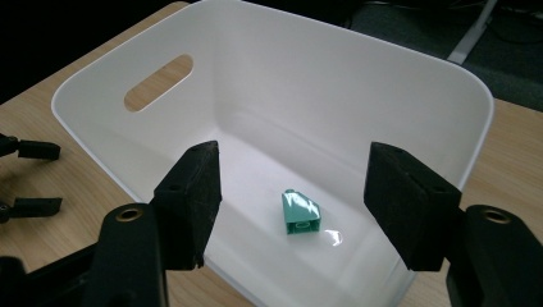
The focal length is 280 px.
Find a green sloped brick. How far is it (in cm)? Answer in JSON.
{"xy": [301, 212], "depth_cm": 24.6}
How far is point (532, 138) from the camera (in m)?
0.305
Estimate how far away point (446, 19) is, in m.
1.518
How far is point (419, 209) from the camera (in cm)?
7.1
